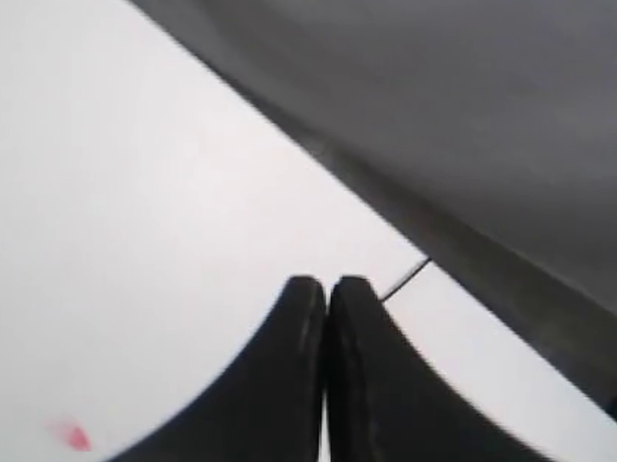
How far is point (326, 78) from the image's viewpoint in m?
1.299

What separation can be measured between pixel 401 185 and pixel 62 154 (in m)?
0.934

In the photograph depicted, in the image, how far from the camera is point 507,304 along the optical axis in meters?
1.554

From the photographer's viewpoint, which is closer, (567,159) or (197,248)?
(197,248)

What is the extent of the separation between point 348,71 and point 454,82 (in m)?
0.202

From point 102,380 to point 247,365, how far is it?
44.3cm

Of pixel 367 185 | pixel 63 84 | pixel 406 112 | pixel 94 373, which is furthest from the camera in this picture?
pixel 367 185

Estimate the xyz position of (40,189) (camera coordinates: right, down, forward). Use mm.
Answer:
(-203, -32, 552)

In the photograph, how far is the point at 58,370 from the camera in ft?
1.633

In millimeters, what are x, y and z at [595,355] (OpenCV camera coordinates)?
(601, 259, 1550)

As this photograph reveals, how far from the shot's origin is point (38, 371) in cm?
49.4

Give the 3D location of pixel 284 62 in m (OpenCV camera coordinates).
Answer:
(-0.046, -0.316, 1.332)

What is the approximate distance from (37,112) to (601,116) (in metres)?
0.801

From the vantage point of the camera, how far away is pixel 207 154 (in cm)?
60.4

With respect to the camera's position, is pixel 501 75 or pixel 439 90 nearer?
pixel 501 75

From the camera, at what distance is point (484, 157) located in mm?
1230

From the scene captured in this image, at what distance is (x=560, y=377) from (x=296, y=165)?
10.88 inches

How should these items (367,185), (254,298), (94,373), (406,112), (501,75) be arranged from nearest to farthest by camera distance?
(94,373) → (254,298) → (501,75) → (406,112) → (367,185)

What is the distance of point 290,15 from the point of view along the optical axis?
48.69 inches

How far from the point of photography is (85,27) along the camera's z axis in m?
0.631

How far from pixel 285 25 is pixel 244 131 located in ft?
2.279

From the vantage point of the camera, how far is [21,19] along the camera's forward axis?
0.617 meters

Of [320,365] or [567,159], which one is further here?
[567,159]
